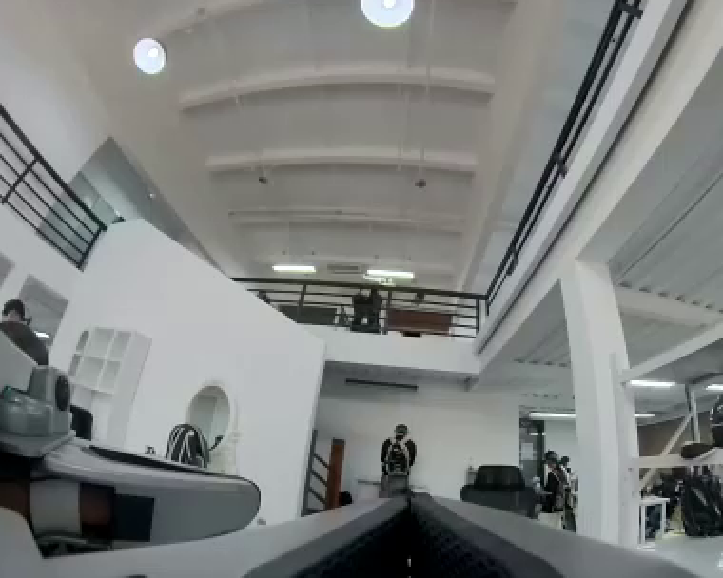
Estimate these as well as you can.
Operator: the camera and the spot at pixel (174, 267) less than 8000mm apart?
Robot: yes
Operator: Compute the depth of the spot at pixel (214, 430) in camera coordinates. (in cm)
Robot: The depth is 211.9cm.
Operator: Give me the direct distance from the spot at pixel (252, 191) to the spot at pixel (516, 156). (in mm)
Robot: It's about 5324mm.
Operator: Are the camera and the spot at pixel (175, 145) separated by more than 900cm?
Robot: no
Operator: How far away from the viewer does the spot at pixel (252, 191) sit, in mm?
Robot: The spot at pixel (252, 191) sits about 6420mm away.
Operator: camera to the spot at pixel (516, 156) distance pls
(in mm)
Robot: It's about 3469mm away.
